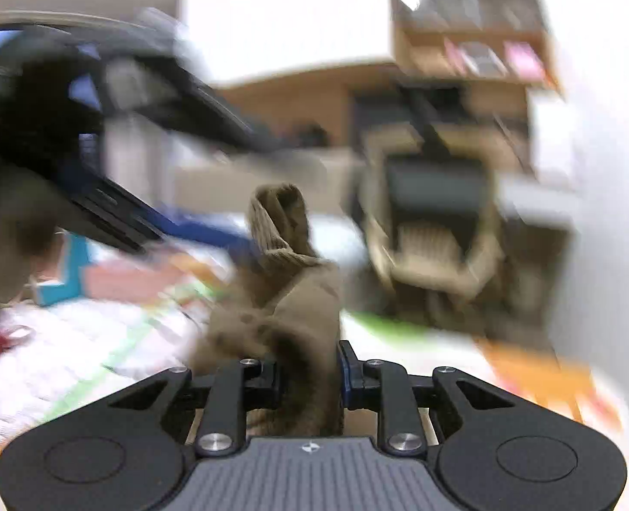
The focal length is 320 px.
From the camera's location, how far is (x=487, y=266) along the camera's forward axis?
977 millimetres

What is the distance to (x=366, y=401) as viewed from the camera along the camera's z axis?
91 mm

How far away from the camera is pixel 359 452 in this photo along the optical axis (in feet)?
0.177

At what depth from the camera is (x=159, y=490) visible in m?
0.039

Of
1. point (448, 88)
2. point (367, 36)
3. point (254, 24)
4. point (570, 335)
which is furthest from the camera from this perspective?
point (254, 24)

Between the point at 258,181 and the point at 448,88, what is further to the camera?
the point at 258,181

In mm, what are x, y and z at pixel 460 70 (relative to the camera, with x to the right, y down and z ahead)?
(834, -1076, 1512)

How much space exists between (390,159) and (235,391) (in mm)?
1085

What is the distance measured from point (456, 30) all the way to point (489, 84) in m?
0.380

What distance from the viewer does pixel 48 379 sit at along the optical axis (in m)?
0.301

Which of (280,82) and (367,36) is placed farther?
(280,82)

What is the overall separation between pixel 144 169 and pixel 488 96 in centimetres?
270.9

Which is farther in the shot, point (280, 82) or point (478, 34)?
point (280, 82)

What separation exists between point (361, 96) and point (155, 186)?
1910 millimetres

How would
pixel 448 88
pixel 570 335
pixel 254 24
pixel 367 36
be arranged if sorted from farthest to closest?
pixel 254 24, pixel 367 36, pixel 570 335, pixel 448 88

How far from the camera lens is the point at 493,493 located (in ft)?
0.124

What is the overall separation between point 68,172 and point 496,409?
0.169m

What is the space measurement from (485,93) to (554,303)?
1256 millimetres

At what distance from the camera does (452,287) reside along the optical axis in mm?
1022

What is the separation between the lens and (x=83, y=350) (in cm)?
38.3

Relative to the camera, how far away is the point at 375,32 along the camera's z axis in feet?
4.352

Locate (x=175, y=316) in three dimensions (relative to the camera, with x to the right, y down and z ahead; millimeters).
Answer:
(-214, 92, 462)

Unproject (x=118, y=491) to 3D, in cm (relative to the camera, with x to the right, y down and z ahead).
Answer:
(-3.4, 4.0, 3.7)
